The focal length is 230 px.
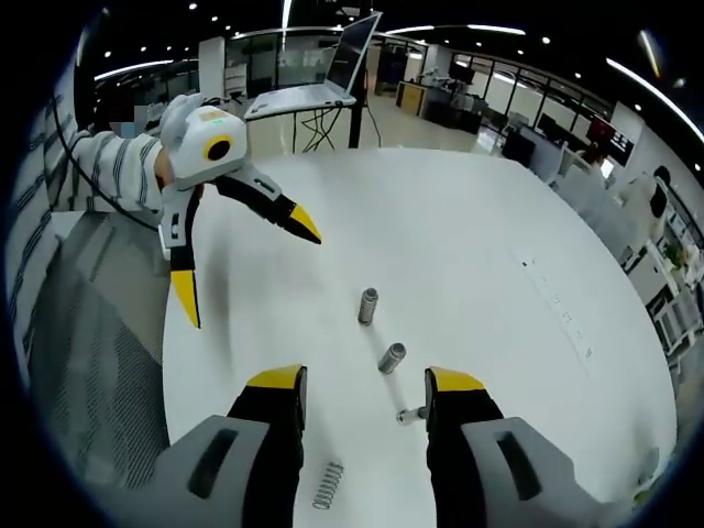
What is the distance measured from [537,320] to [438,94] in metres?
5.072

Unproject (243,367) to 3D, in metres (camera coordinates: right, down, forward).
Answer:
(-0.124, 0.105, 0.209)

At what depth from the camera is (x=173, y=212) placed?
0.504 feet

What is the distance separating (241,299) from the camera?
261mm

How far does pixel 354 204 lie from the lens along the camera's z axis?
409 mm

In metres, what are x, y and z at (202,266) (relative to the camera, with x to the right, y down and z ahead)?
(-0.231, -0.003, 0.286)

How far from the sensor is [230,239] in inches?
12.81

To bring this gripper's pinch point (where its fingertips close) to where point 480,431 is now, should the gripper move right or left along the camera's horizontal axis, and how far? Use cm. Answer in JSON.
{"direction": "right", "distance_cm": 3.2}

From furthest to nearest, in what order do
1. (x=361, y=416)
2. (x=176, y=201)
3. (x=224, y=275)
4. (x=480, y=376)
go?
1. (x=224, y=275)
2. (x=480, y=376)
3. (x=361, y=416)
4. (x=176, y=201)

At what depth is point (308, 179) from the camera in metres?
0.455

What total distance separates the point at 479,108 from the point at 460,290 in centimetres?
538.3

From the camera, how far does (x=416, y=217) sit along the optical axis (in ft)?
1.319

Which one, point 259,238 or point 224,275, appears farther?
point 259,238

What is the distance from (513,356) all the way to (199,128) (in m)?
0.411

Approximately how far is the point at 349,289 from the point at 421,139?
3.447 metres

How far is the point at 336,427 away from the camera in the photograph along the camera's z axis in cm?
18.3

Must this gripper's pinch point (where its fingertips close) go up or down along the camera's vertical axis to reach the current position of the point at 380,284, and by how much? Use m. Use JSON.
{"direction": "up", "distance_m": 0.042}

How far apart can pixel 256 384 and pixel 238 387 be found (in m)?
0.156

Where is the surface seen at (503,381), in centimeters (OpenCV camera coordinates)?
(17.1, 13.5, 21.9)

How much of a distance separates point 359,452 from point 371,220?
330 mm

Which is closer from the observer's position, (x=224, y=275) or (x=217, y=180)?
(x=217, y=180)

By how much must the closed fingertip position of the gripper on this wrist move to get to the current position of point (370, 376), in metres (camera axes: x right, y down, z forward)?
(0.005, 0.048, 0.095)

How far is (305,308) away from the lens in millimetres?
265

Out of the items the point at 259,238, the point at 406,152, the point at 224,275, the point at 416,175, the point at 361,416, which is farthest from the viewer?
the point at 406,152

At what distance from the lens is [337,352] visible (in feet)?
0.770

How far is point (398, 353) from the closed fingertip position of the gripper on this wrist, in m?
0.063
